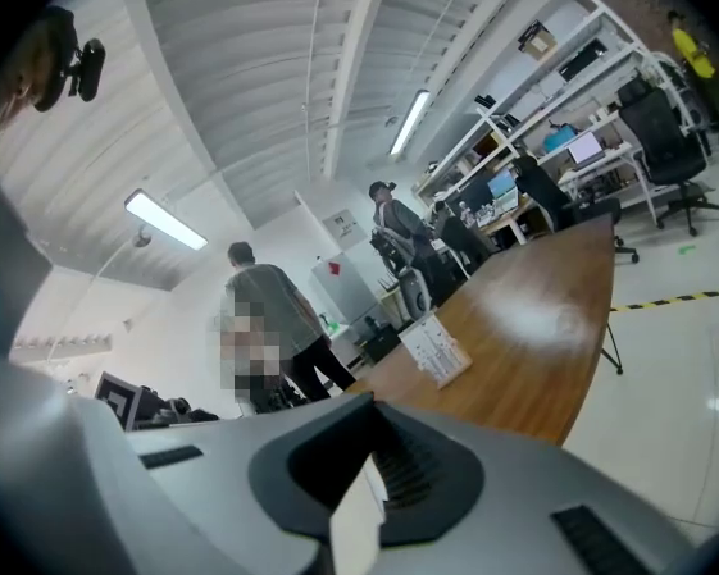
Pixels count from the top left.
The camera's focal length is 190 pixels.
Estimate the distance from the camera to point (453, 177).
About 3.19 m
Estimate the distance from the camera to point (281, 206).
About 3.18 m
Estimate the distance from the camera to point (340, 314).
About 2.42 m
Estimate the distance from the camera to point (544, 296).
About 0.35 m
Estimate the distance from the camera to point (369, 163).
About 3.54 m
Estimate the distance from the camera to point (492, 196).
About 2.05 m
